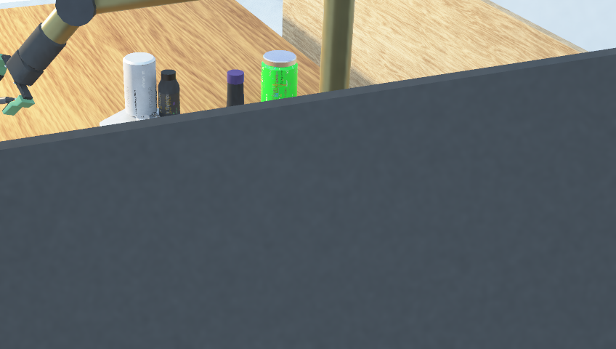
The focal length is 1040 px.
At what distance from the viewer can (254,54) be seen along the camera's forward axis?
9.100 feet

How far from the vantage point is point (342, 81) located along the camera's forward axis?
1509 millimetres

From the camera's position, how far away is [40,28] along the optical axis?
153.2 centimetres

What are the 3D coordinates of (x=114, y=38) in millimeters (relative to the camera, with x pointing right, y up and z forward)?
(-532, 374, 2847)

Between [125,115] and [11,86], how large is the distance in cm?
52.0

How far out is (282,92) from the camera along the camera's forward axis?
92.96 inches

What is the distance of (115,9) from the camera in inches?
59.17

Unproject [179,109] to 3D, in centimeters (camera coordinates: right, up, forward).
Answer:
(-26.6, 13.4, 213.5)

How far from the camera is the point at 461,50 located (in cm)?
250.6

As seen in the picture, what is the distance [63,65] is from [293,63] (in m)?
0.670

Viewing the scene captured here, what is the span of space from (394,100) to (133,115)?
101.6 centimetres

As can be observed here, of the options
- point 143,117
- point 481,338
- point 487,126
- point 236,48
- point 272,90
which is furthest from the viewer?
point 236,48

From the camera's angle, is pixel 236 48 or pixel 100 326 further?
pixel 236 48

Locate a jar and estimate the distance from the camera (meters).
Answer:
[279, 75], 2.341 meters

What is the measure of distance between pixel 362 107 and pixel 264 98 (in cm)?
118.2

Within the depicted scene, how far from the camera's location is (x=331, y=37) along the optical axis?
1.478m

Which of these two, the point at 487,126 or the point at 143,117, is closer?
the point at 487,126

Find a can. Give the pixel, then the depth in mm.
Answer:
(139, 83), 2101 mm

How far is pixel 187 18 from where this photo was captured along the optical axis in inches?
118.65
